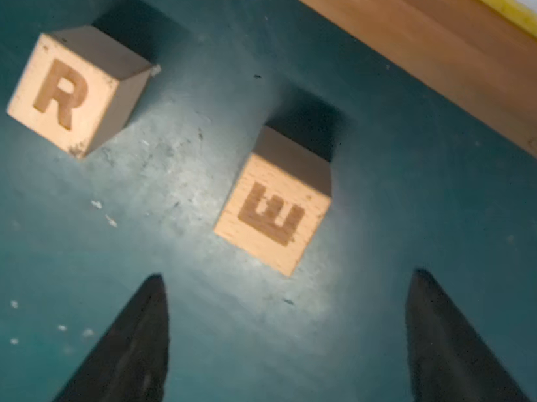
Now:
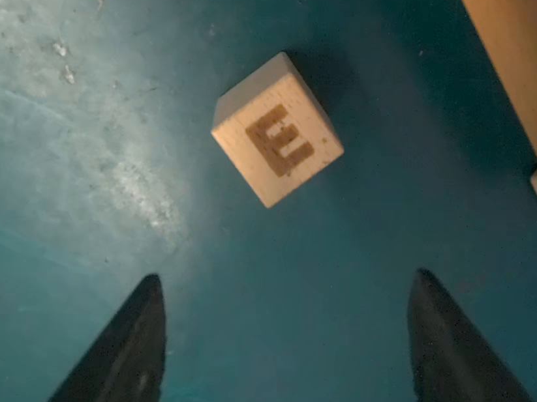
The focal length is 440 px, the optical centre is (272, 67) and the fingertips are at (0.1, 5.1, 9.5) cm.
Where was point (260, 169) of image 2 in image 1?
[266, 246]
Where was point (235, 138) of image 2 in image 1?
[232, 227]
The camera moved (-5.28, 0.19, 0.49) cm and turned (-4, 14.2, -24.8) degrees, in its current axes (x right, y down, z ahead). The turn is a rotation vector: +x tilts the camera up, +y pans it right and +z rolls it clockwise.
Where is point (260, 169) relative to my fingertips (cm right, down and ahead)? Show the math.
Match in image 1: (266, 246)
Lens distortion: small
Corrected for the turn = (266, 246) rotated by (4, -14.2, 24.8) degrees = (87, 177)
Shift in x = 87 − 260 = -173 px
Pixels from centre = 87 − 272 = -185 px
Depth = (focal length × move right − pixels from centre × move ahead) ÷ shift = (440 × (-5.28) − (-185) × 0.49) ÷ (-173) = (-2323.2 − (-90.65)) ÷ (-173) = -2232.55 ÷ (-173) = 12.9 cm
Right of the camera ≈ -0.4 cm
Down from the camera ≈ 2.8 cm
Offset = (right, down, depth) − fingertips = (-0.4, 2.8, 12.9) − (0.1, 5.1, 9.5) = (-0.5, -2.3, 3.4) cm
Between the fingers? no
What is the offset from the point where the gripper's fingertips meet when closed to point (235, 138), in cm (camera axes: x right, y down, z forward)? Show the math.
Match in image 1: (232, 227)
Lens distortion: small
Corrected for the turn = (232, 227) rotated by (4, -14.2, 24.8) degrees = (61, 147)
Shift in x = 61 − 235 = -174 px
Pixels from centre = 61 − 272 = -211 px
Depth = (focal length × move right − pixels from centre × move ahead) ÷ shift = (440 × (-5.28) − (-211) × 0.49) ÷ (-174) = (-2323.2 − (-103.39)) ÷ (-174) = -2219.81 ÷ (-174) = 12.8 cm
Right of the camera ≈ -1.1 cm
Down from the camera ≈ 1.9 cm
Offset = (right, down, depth) − fingertips = (-1.1, 1.9, 12.8) − (0.1, 5.1, 9.5) = (-1.2, -3.2, 3.3) cm
Between the fingers? no
